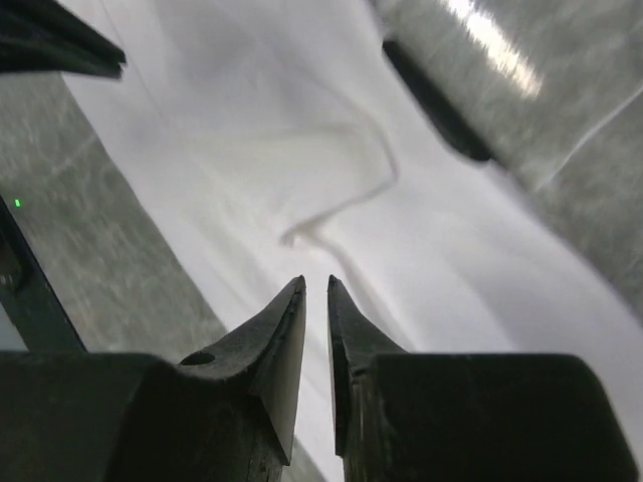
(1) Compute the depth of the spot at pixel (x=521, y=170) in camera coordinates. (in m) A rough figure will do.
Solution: Roughly 0.18 meters
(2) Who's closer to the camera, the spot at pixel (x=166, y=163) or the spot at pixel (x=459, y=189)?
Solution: The spot at pixel (x=459, y=189)
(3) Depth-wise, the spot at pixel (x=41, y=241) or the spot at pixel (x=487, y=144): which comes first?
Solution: The spot at pixel (x=487, y=144)
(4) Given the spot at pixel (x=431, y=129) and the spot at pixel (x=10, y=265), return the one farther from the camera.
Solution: The spot at pixel (x=10, y=265)
